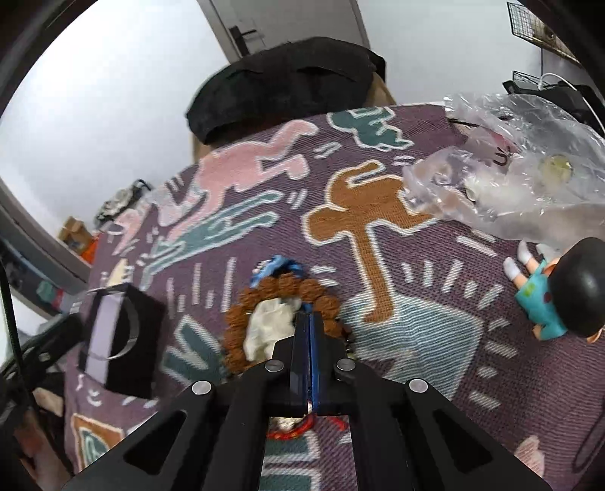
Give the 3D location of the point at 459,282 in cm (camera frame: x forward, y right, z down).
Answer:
(15.7, 12.2, 1.8)

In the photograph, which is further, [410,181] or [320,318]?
[410,181]

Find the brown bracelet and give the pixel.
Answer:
(287, 287)

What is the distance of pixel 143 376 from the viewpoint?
17.7cm

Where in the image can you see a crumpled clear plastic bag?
(511, 189)

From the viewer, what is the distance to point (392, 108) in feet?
0.98

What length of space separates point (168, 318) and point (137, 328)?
43 mm

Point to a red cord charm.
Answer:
[295, 431]

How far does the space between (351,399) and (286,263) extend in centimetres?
14.5

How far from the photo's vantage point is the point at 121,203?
1.35 meters

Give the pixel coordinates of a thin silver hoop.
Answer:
(127, 336)

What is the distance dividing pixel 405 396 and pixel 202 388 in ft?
0.22

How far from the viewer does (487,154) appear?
0.537 feet

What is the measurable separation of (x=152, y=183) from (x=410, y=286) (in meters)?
1.99

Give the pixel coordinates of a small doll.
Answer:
(556,298)

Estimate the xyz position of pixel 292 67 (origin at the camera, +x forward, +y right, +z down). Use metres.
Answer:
(0.394, -0.030, -0.439)

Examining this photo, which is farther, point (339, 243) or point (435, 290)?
point (339, 243)

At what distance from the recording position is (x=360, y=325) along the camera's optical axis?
16.7cm

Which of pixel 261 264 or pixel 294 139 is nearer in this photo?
pixel 261 264

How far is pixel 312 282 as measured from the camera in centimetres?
17.9

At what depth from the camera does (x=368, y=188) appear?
240 mm

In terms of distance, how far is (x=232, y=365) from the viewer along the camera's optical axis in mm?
152
